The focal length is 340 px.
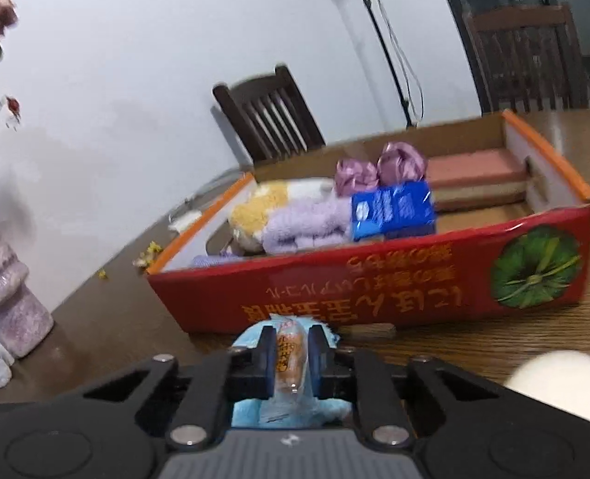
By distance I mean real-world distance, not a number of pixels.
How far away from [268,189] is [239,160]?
2.162ft

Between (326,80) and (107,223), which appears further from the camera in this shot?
(326,80)

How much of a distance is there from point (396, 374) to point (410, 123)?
1827 millimetres

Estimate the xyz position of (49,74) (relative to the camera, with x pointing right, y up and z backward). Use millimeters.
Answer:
(-526, 364, -539)

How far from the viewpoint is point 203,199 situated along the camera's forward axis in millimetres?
756

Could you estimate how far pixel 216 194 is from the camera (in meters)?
0.73

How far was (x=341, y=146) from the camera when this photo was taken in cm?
38.3

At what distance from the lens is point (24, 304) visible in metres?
0.43

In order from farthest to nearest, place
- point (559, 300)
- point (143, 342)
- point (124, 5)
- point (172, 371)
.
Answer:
point (124, 5) > point (143, 342) > point (559, 300) > point (172, 371)

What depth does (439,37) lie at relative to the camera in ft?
4.89

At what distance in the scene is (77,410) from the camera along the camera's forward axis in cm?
5.5

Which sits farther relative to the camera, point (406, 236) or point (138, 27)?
point (138, 27)

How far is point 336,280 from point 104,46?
82.0 cm

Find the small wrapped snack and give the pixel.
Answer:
[288, 359]

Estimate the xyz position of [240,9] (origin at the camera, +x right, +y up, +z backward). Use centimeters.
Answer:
(-19.0, 82.7, -102.8)

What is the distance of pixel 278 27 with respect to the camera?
1.20m

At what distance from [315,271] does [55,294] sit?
2.019ft

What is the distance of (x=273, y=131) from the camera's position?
3.382 ft
